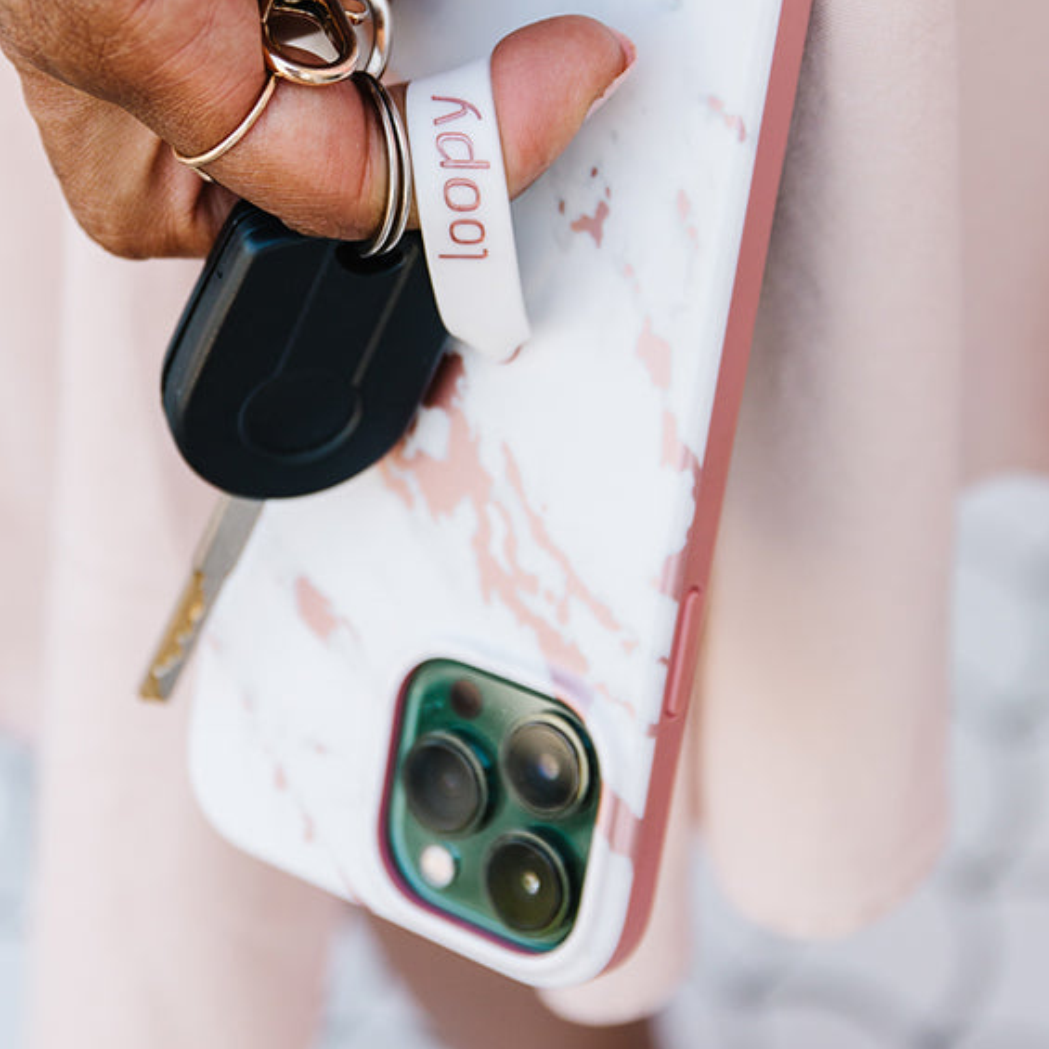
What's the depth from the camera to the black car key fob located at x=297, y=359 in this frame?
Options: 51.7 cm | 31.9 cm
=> 31.9 cm
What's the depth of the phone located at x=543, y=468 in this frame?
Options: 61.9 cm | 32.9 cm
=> 32.9 cm
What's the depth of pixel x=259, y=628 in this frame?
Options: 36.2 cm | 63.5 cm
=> 36.2 cm
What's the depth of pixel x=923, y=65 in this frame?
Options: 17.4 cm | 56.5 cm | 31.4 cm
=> 31.4 cm
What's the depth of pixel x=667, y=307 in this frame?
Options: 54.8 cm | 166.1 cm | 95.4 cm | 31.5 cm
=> 31.5 cm
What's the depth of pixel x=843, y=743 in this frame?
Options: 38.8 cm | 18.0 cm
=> 38.8 cm
